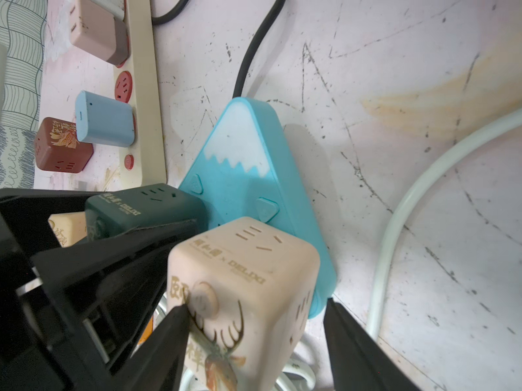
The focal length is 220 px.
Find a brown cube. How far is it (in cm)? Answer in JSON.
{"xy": [63, 155], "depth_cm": 32.9}
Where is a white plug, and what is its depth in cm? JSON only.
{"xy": [243, 272], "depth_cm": 8.5}
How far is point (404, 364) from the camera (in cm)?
12.8
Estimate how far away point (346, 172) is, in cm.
15.0
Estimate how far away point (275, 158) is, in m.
0.131
